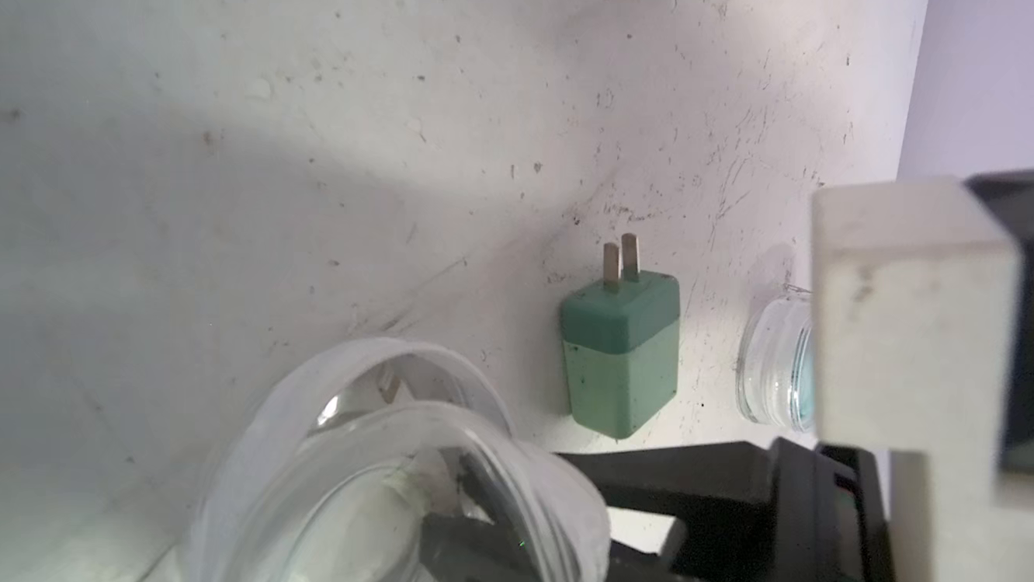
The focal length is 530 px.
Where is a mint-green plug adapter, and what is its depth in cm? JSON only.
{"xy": [620, 359], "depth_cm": 16.7}
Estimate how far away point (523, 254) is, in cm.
16.2
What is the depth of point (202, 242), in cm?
9.7
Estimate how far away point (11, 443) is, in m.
0.082
